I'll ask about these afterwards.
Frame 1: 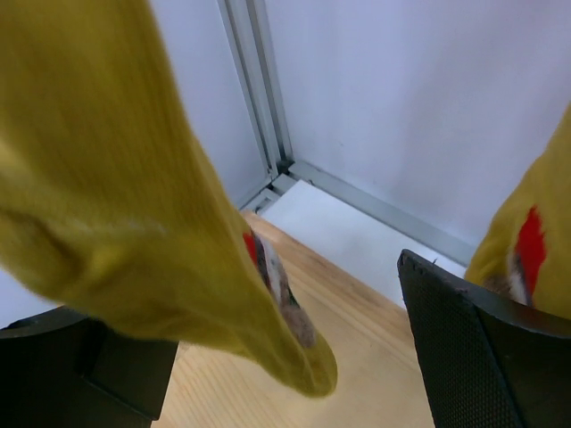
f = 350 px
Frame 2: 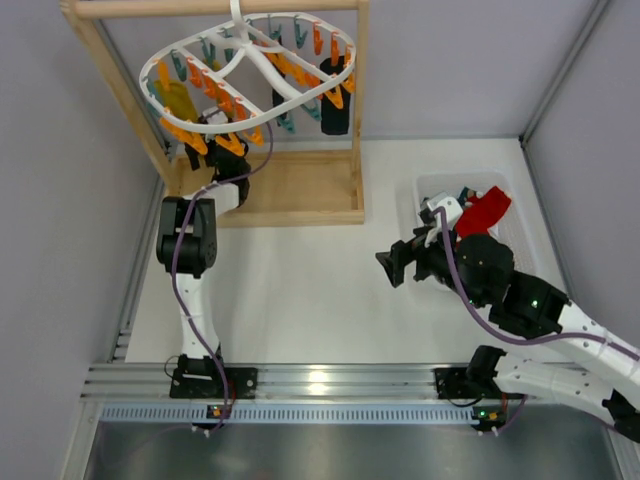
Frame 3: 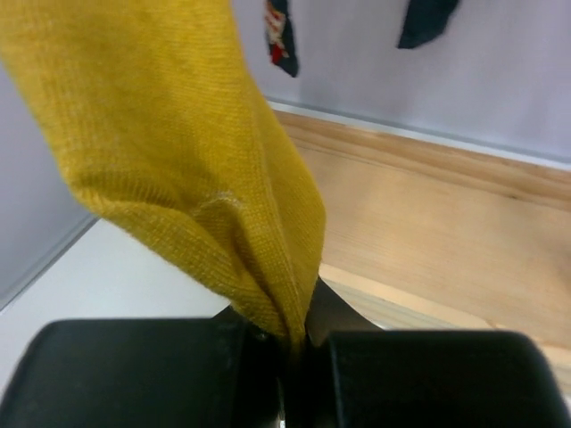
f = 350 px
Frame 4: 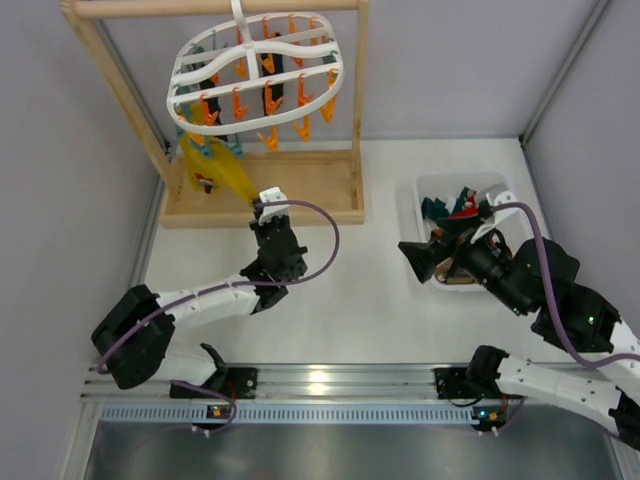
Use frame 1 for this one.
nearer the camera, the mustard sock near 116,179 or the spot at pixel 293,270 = The mustard sock near 116,179.
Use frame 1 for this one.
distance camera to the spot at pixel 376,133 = 31.9 centimeters.
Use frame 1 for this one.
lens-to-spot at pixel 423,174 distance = 31.1 centimeters.
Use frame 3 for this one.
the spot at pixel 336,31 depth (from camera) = 51.9 centimeters.
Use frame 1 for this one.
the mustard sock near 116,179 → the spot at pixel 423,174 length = 29.4 centimeters.
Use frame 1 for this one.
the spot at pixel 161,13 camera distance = 27.4 centimeters.
